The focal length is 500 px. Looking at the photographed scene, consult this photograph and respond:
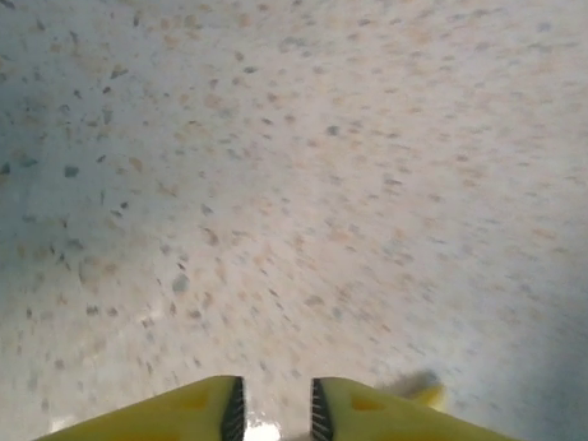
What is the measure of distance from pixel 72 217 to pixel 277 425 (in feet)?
0.29

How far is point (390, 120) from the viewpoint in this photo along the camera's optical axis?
0.525 feet

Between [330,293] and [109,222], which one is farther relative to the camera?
[330,293]

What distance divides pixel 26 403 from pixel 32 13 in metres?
0.09

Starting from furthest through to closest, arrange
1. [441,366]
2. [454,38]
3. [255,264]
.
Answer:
1. [441,366]
2. [454,38]
3. [255,264]

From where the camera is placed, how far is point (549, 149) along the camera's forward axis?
0.21 meters

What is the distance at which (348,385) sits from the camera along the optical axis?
0.275 ft

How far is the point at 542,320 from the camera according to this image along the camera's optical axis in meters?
0.23

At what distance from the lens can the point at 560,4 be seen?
20.0cm

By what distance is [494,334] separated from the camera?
20.7 cm

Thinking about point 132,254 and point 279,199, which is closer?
point 132,254

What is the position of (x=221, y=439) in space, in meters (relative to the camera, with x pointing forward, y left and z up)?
(0.076, 0.011, -0.034)

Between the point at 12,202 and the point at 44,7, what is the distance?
0.04 m

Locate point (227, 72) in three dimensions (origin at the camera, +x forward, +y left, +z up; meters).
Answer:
(0.127, 0.017, 0.038)

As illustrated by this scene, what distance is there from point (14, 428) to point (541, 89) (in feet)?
0.69

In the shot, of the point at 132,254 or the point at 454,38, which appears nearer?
the point at 132,254

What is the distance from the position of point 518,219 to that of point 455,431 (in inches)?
6.05

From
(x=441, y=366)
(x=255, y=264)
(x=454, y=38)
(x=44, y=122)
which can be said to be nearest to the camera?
(x=44, y=122)

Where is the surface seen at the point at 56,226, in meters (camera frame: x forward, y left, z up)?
(0.110, 0.054, -0.001)

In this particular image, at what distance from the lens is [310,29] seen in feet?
0.46

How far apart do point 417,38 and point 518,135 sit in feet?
0.21

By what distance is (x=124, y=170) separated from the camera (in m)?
0.12

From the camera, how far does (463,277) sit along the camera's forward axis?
19.0cm
